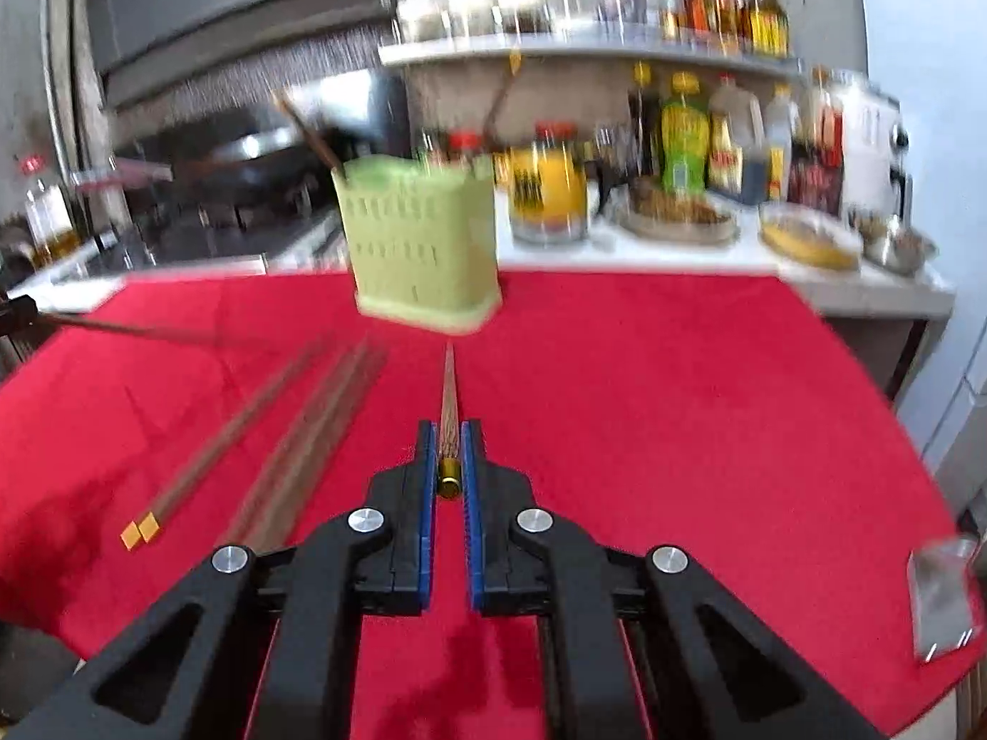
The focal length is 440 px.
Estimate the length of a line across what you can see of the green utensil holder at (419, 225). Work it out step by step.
True span ≈ 13.9 cm
Edge pixels: (348, 249), (494, 239)
Span in pixels = sqrt((494 - 348)^2 + (249 - 239)^2) = 146 px
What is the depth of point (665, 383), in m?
0.298
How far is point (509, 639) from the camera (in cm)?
16.1
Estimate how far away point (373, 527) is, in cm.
7.7
